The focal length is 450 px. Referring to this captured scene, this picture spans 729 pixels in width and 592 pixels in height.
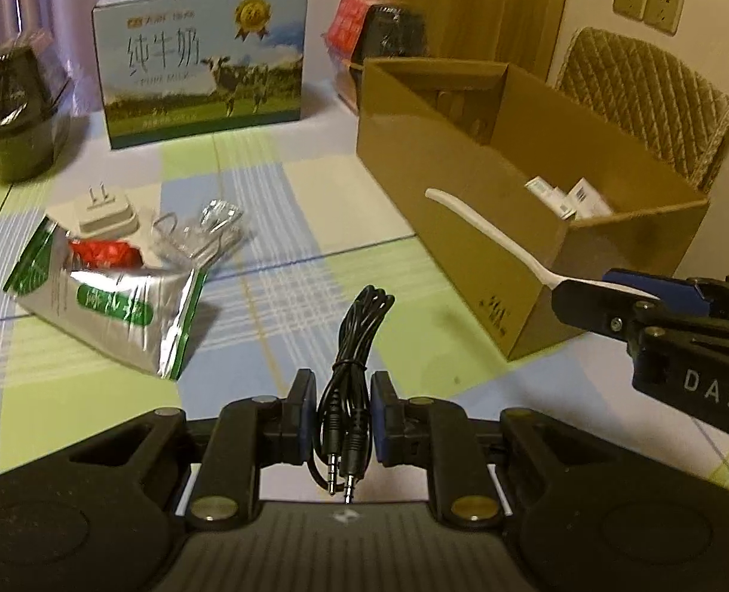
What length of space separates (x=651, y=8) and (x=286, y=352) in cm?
95.7

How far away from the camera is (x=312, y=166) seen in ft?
1.683

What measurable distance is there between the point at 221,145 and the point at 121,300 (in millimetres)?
315

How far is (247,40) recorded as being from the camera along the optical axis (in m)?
0.484

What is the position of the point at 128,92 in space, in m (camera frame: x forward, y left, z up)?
(0.459, 0.295, 0.253)

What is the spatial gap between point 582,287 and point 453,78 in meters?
0.430

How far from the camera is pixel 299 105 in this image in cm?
58.1

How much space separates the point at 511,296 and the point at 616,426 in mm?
135

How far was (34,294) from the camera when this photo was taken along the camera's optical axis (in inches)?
11.55

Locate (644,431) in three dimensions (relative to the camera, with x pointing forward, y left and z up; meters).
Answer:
(0.290, -0.221, -0.109)

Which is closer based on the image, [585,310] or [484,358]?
[585,310]

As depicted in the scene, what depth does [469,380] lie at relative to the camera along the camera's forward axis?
31.7 centimetres

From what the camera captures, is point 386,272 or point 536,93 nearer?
point 386,272

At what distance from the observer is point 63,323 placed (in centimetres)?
29.0

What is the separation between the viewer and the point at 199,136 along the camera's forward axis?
545 millimetres

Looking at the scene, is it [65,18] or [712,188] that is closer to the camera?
[712,188]

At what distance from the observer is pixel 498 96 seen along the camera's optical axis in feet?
1.783
